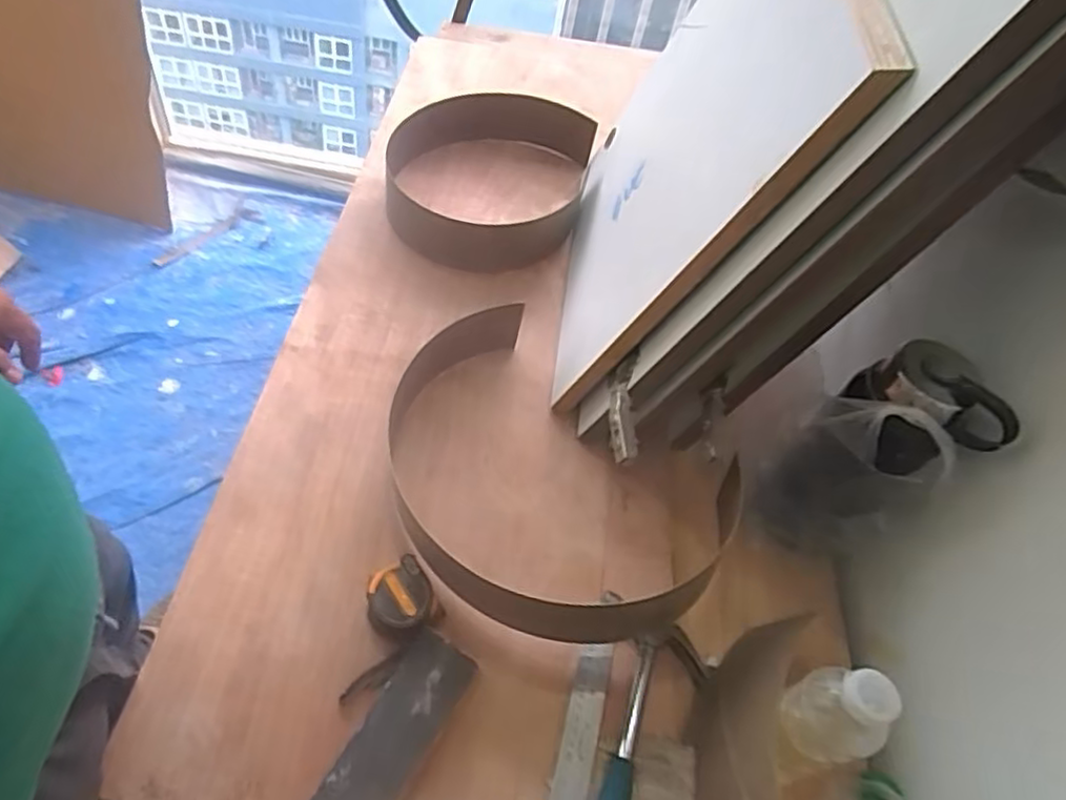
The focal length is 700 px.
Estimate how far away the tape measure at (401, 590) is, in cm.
63.5
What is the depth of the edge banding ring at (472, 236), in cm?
102.3
